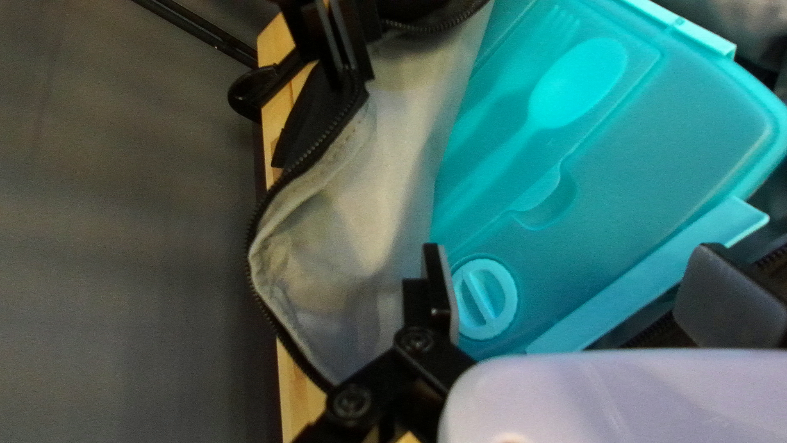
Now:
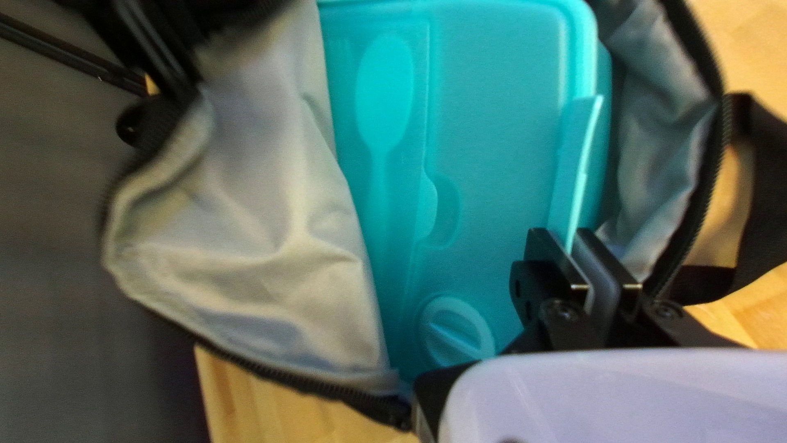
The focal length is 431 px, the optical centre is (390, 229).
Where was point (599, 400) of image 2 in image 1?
on the gripper
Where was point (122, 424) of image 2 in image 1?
[210, 367]
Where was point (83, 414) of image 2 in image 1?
[180, 353]
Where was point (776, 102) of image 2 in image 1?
out of view
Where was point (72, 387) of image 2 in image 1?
[173, 328]
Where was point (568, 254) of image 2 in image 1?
moved
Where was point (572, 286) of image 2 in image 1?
on the gripper
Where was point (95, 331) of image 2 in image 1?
[195, 281]
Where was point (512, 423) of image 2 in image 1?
on the gripper
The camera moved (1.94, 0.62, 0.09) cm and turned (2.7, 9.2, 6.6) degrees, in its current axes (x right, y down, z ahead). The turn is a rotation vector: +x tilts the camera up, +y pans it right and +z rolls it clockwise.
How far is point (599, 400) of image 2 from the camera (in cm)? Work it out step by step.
In image 1: it moves with the camera, so can't triangulate
Depth by eye ≈ 7.1 cm
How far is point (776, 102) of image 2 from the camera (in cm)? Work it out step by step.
In image 1: out of view, so can't triangulate
Depth by eye ≈ 23.3 cm
